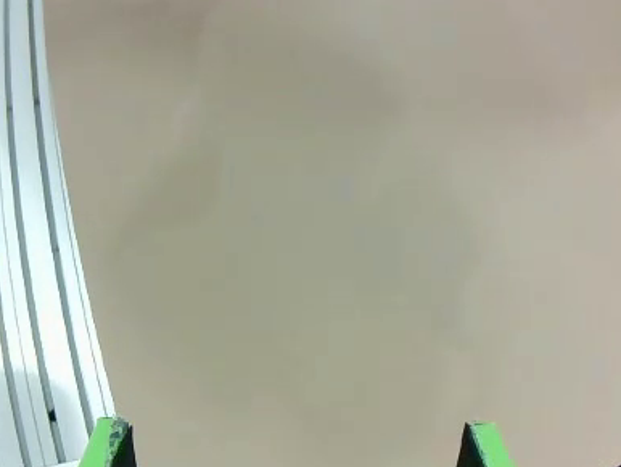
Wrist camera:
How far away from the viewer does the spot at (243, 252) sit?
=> approx. 345 mm
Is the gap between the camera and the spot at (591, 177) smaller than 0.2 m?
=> nope
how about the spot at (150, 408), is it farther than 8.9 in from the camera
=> yep
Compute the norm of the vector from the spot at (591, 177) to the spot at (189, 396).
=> approx. 324 mm
